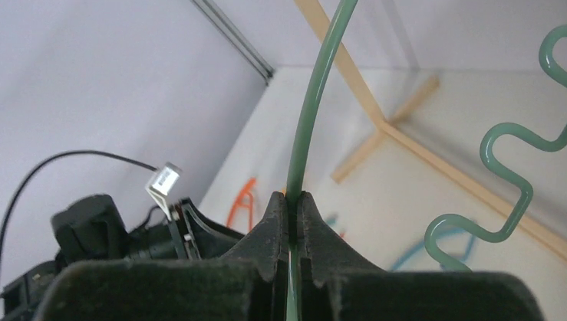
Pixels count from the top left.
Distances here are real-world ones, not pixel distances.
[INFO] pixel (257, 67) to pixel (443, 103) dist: 55.0 centimetres
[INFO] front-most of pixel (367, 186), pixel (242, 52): pixel (367, 186)
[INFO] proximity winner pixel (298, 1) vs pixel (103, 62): pixel (298, 1)
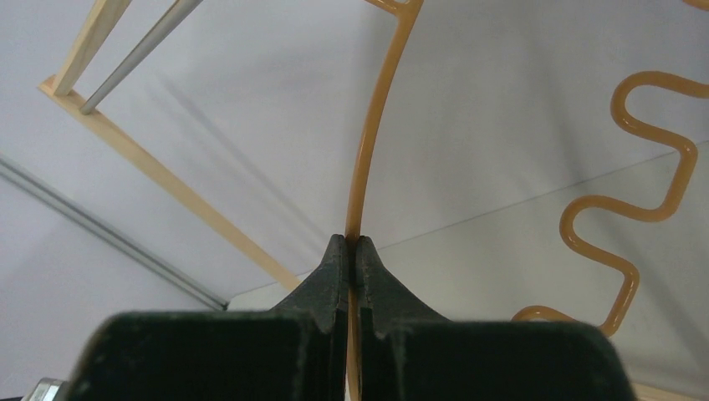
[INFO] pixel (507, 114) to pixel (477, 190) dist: 16.1 centimetres
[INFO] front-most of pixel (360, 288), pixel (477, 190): pixel (360, 288)
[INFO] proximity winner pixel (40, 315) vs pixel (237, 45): pixel (237, 45)
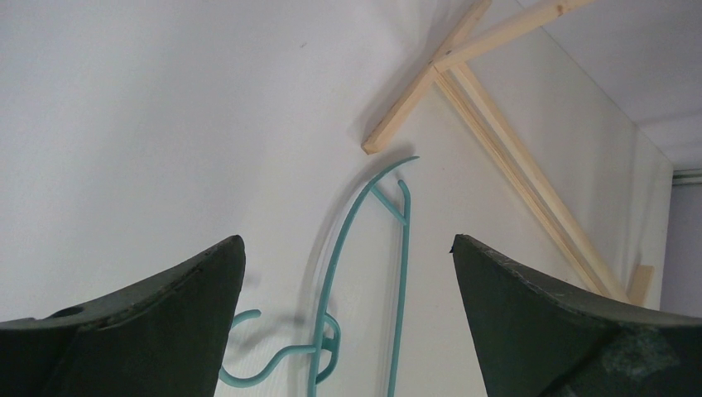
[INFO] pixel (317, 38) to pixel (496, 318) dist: 31.5 centimetres
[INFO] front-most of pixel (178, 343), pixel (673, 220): pixel (178, 343)
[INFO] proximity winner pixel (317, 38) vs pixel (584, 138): pixel (317, 38)
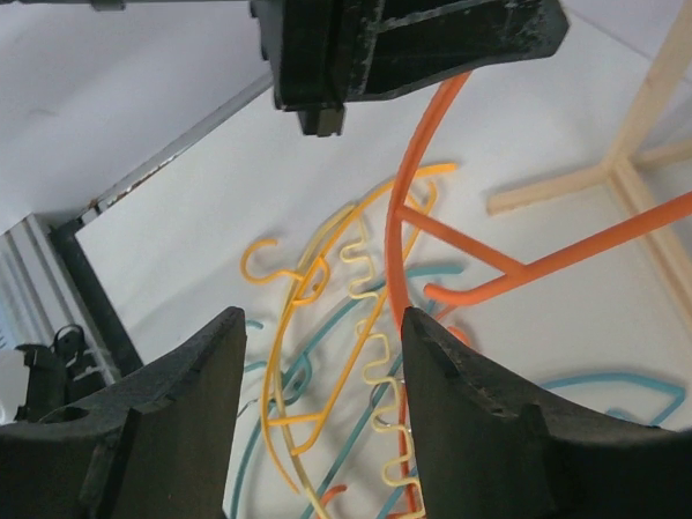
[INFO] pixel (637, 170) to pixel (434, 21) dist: 51.1 centimetres
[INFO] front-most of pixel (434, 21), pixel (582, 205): pixel (434, 21)
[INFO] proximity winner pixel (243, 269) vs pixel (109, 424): pixel (109, 424)
